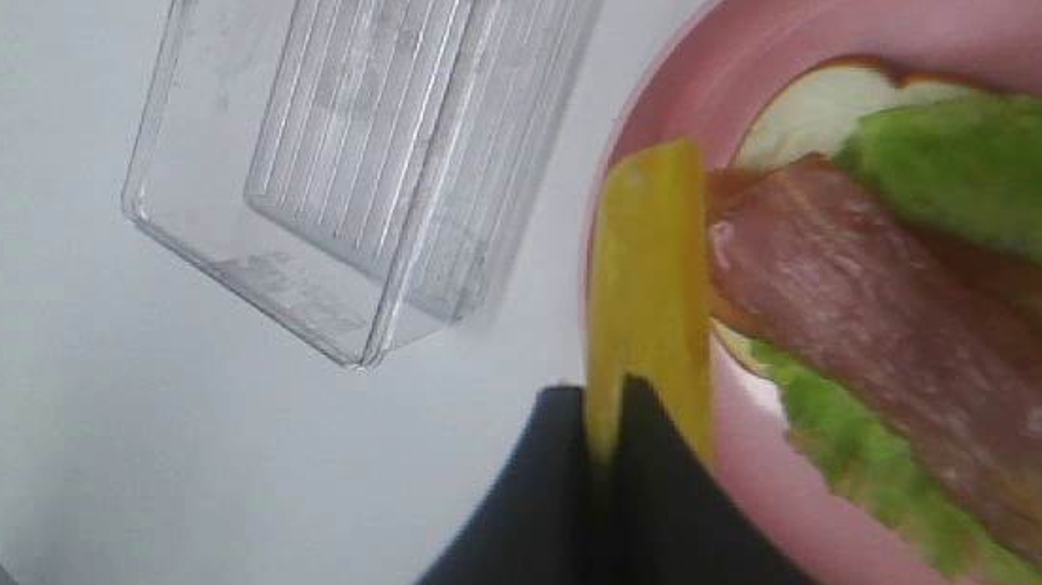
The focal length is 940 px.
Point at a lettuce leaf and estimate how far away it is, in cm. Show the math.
Position in the image: (865, 461)
Endpoints: (861, 507), (911, 450)
Apparent size = sqrt((911 - 861)**2 + (507 - 450)**2) = 76 px
Real size ~ 2.0 cm
Depth = focal length * real size / apparent size = 940 * 2.0 / 76 = 24.7 cm
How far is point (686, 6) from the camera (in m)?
0.30
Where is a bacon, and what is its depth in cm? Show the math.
Position in the image: (1020, 436)
Endpoints: (911, 450), (1018, 318)
Apparent size = sqrt((1018 - 911)**2 + (450 - 318)**2) = 170 px
Real size ~ 4.3 cm
Depth = focal length * real size / apparent size = 940 * 4.3 / 170 = 23.8 cm
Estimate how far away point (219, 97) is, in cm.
39.7
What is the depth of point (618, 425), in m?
0.10
